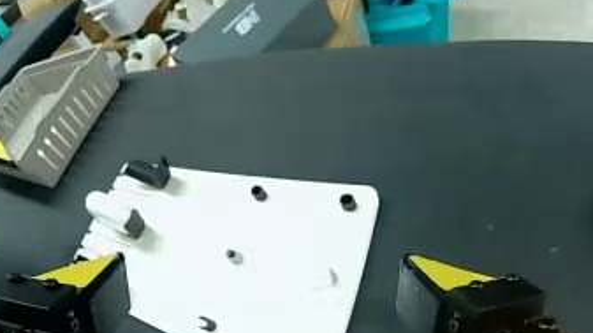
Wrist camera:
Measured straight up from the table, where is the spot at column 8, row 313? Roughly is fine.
221 mm

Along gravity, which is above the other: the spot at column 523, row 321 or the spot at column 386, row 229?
The spot at column 523, row 321

